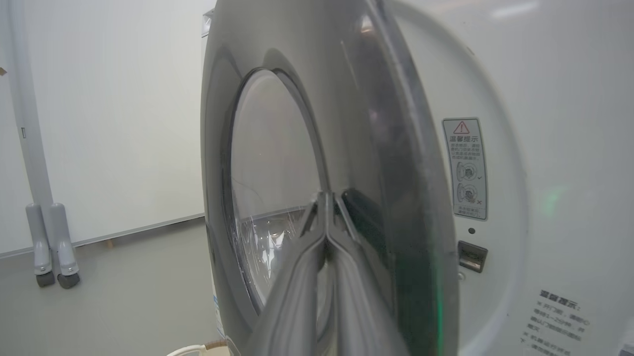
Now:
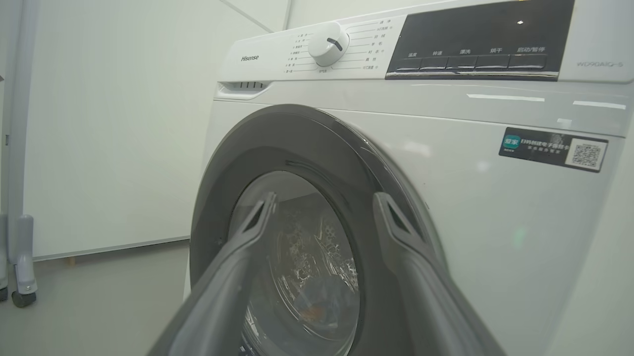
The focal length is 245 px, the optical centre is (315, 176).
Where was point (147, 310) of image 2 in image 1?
[185, 278]
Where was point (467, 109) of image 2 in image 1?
out of view
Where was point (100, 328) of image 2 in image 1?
[142, 298]
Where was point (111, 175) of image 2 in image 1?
[128, 156]
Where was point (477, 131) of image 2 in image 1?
out of view
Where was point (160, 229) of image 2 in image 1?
[187, 204]
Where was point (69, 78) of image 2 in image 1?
[65, 60]
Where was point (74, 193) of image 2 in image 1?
[96, 177]
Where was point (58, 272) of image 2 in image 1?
[98, 254]
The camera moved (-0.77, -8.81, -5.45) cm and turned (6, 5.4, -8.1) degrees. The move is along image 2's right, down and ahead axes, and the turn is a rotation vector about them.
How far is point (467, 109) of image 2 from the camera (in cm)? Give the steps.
In image 1: out of view, so can't triangulate
Estimated depth ≈ 19.1 cm
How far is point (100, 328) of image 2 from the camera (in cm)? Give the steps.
In image 1: (142, 298)
Lens distortion: too large to triangulate
Estimated depth ≈ 67.0 cm
